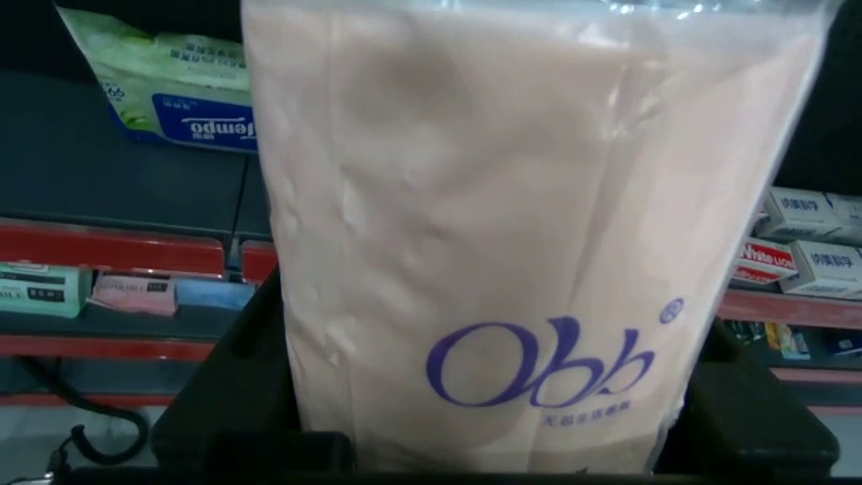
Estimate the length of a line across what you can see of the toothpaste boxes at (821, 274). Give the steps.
Real size ≈ 6.7 cm
Edge pixels: (819, 297), (824, 245)
Size in pixels = √((824 - 819)² + (297 - 245)²) = 52 px
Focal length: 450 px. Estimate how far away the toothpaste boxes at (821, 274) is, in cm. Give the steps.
Depth = focal length · real size / size in pixels = 450 · 6.7 / 52 = 58.0 cm
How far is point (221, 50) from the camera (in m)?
0.326
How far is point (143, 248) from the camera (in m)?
0.360
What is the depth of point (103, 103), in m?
0.392
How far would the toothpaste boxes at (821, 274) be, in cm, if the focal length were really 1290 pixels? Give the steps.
Depth = focal length · real size / size in pixels = 1290 · 6.7 / 52 = 166.2 cm
